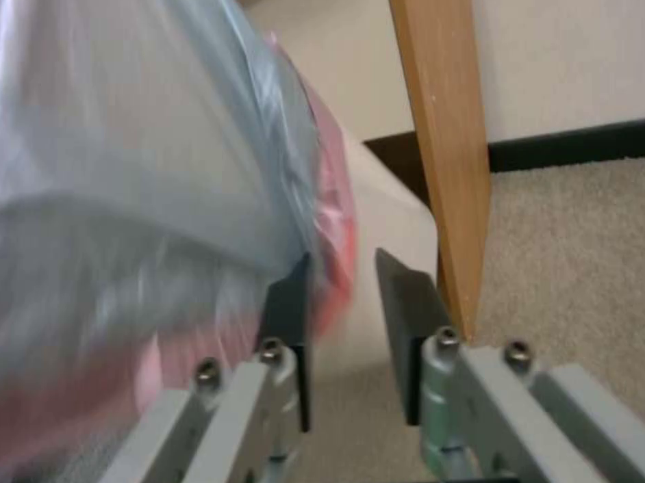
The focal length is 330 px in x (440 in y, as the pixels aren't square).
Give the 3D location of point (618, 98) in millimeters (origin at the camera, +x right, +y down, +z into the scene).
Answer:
(510, -185, 574)

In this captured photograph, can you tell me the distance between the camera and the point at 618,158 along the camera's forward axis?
0.61 metres

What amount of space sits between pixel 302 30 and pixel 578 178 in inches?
22.70

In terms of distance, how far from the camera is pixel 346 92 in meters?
0.36

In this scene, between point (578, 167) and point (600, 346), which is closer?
point (600, 346)

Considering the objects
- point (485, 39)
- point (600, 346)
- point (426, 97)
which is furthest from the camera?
point (485, 39)

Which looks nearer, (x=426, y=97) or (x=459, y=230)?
(x=426, y=97)

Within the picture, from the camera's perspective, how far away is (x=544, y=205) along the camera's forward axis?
0.61 metres

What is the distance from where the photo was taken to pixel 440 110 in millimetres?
368

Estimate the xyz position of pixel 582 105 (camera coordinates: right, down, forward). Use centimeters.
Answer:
(46.8, -18.5, 60.0)

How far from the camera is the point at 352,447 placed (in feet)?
1.56

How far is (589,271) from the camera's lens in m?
0.50

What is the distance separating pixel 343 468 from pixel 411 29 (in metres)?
0.42

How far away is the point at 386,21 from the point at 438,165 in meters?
0.12

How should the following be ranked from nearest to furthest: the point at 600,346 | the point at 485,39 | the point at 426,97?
1. the point at 426,97
2. the point at 600,346
3. the point at 485,39

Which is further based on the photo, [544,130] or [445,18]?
[544,130]

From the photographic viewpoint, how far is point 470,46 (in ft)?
1.76

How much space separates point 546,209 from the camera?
608 mm

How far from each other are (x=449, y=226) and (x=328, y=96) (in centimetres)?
17.9

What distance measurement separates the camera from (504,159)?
0.70 m

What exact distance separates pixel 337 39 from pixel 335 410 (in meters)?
0.40

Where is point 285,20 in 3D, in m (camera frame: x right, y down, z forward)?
(-0.037, -0.168, 0.336)

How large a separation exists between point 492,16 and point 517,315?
383 mm
